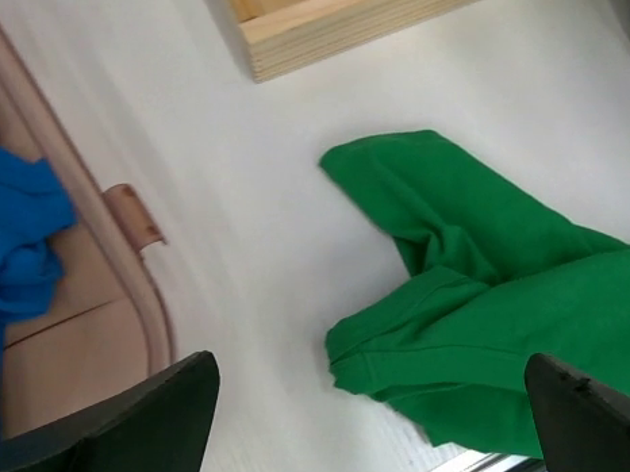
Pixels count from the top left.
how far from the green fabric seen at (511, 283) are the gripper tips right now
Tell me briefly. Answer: The fingertips are 0.213 m from the green fabric.
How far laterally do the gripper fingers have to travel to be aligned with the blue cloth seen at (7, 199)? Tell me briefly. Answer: For the blue cloth: 0.246 m left.
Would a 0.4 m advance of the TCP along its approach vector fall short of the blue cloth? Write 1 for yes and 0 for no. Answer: 0
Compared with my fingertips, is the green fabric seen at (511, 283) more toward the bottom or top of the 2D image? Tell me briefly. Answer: The green fabric seen at (511, 283) is closer to the top edge than the fingertips.
